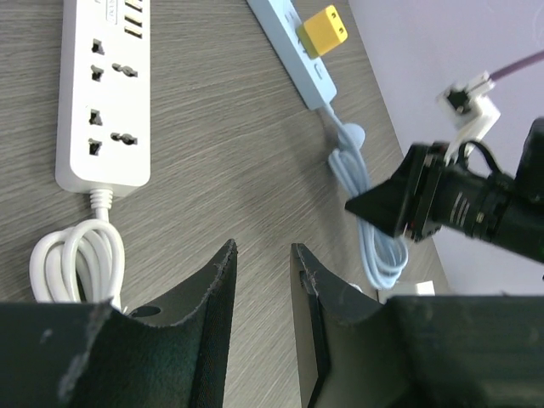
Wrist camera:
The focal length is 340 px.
Q: If the white power strip at pixel (103, 85) and the yellow plug at pixel (322, 29) were towed in a line straight toward the camera, would the white power strip at pixel (103, 85) be in front?
A: yes
B: no
A: A
Q: To move the view from the white power strip at pixel (103, 85) over to the light blue socket strip at pixel (293, 53), should the camera pan left or right?
A: right
B: left
A: A
Q: Tapping the yellow plug at pixel (322, 29) on its right side as the camera sees it: will that move the yellow plug at pixel (322, 29) away from the white power strip at pixel (103, 85)?
A: no
B: yes
A: A
